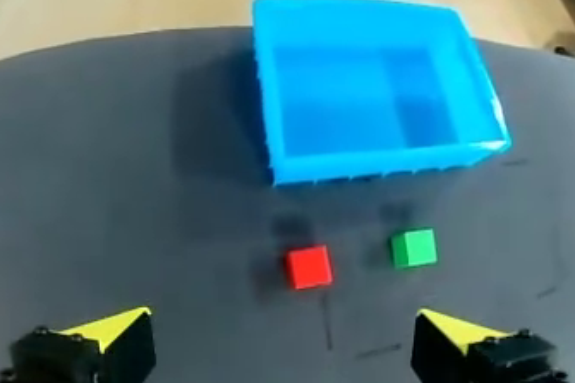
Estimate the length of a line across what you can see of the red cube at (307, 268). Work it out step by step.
Physical size ~ 3.4 cm
Edge pixels: (287, 271), (329, 265)
Apparent size = sqrt((329 - 287)**2 + (271 - 265)**2) = 42 px
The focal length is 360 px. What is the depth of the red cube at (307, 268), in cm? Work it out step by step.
Distance = focal length * physical size / apparent size = 360 * 3.4 / 42 = 29.1 cm
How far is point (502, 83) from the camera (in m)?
0.402
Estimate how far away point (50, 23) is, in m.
1.179
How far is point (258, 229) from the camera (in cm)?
31.2
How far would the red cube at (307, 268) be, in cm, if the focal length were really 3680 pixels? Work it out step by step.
Distance = focal length * physical size / apparent size = 3680 * 3.4 / 42 = 297.9 cm
